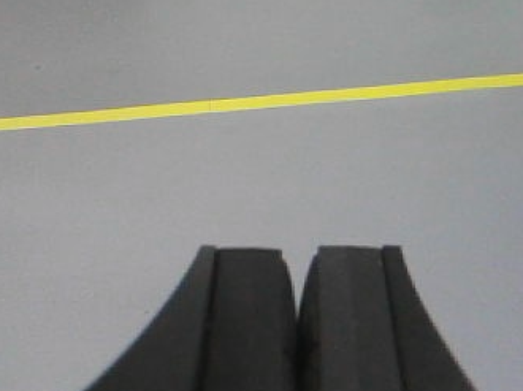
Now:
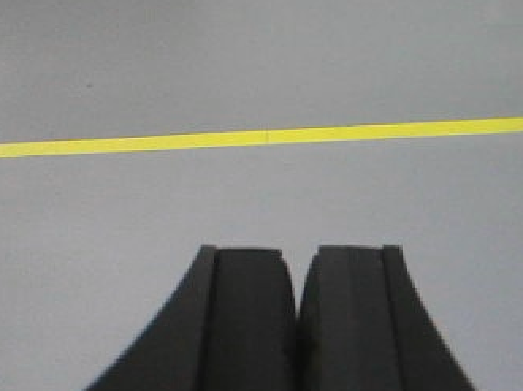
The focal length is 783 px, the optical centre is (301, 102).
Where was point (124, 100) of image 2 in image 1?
[73, 79]
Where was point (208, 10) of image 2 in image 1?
out of view
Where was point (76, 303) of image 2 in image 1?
[35, 257]
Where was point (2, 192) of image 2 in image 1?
out of view
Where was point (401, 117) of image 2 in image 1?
[335, 84]
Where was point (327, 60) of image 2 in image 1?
[265, 37]
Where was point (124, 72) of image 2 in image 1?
[72, 53]
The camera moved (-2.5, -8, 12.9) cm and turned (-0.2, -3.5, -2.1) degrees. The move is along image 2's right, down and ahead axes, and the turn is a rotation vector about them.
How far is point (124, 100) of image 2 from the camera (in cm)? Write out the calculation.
Same point in image 1: (73, 79)
Lens distortion: small
With the camera's turn undone = (73, 79) rotated by (0.2, 3.5, 2.1) degrees = (125, 69)
Disparity in y = 69 − 100 = -31 px
Pixels from centre = 69 − 102 = -33 px
Depth = (focal length × move down − pixels from centre × move ahead) ÷ disparity = (783 × (-8) − (-33) × 12.9) ÷ (-31) = (-6264 − (-425.7)) ÷ (-31) = -5838.3 ÷ (-31) = 188.3 cm
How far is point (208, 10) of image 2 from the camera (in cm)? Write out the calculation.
Same point in image 1: out of view, so can't triangulate
Depth ≈ 229.1 cm
